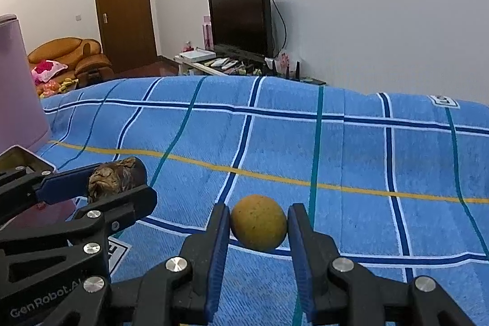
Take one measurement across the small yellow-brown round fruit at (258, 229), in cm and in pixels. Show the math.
Actual size ≈ 2.6 cm
Endpoints: (258, 194), (258, 251)
Size in pixels = 251 - 194 = 57 px
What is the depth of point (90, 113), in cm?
36.7
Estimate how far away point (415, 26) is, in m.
0.990
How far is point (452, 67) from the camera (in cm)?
91.0
